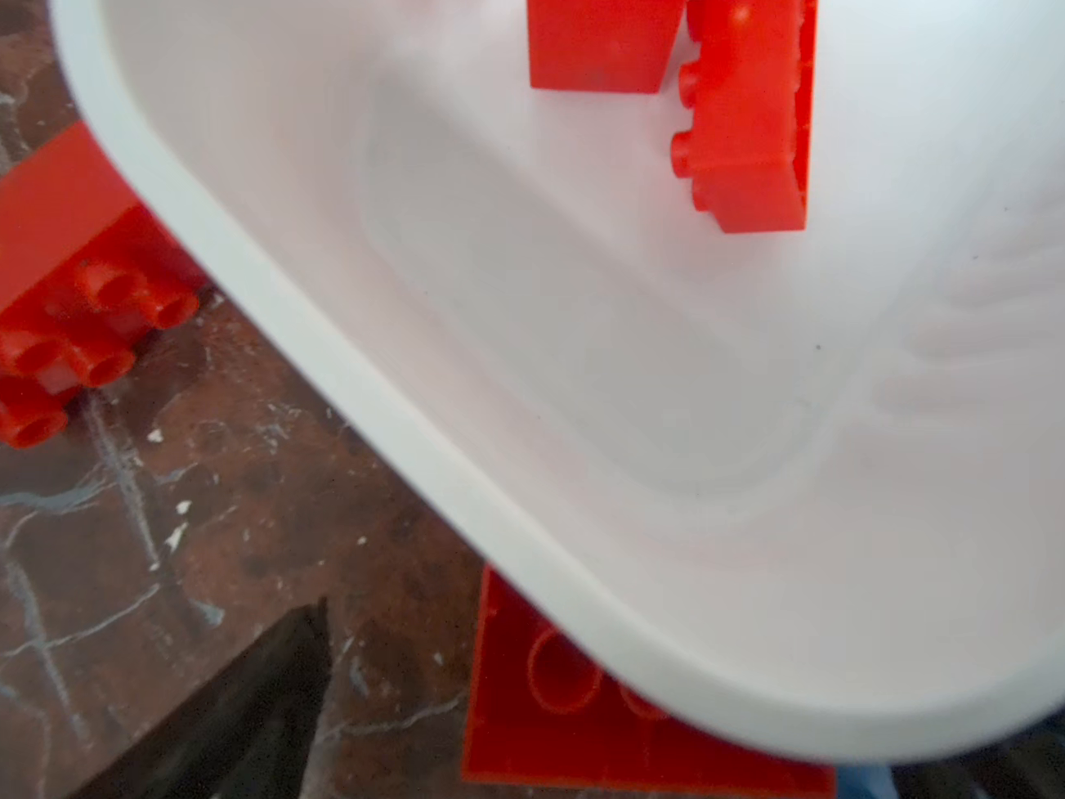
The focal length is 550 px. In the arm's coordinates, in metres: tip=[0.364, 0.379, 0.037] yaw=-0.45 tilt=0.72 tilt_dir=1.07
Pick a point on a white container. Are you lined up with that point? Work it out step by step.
White container: pixel (842, 467)
Spot straight below the gripper: (583, 632)
Offset right in the picture ≈ 0.054 m
Offset up in the picture ≈ 0.025 m
Picture right, in the arm's axes = (cos(yaw), sin(yaw)) = (cos(-0.45), sin(-0.45)) = (0.900, -0.435)
Picture up, in the arm's axes = (-sin(yaw), cos(yaw)) = (0.435, 0.900)
Move = offset right × picture right + offset up × picture up = 0.054 × (0.900, -0.435) + 0.025 × (0.435, 0.900) = (0.059, -0.001) m
Target = tip + move = (0.364, 0.379) + (0.059, -0.001) = (0.423, 0.378) m
Length of the move = √(0.059² + (-0.001)²) = 0.059 m
Lined up (within 0.02 m)? 0.059 ≥ 0.02, so no
